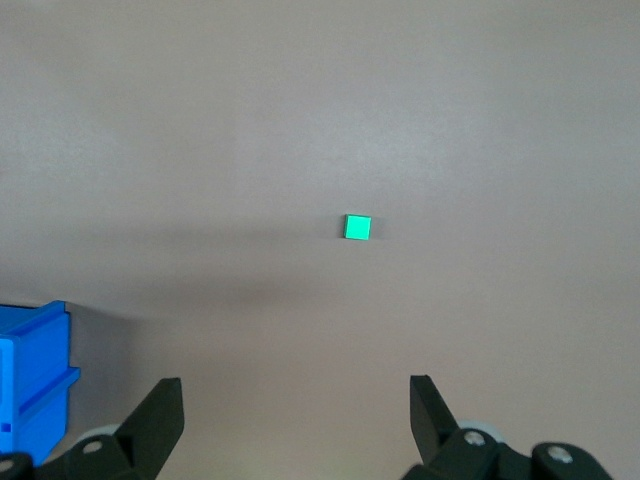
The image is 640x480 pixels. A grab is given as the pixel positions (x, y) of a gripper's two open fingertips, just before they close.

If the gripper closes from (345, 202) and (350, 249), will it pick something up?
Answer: Yes

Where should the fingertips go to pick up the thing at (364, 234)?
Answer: [[339, 225], [374, 226]]

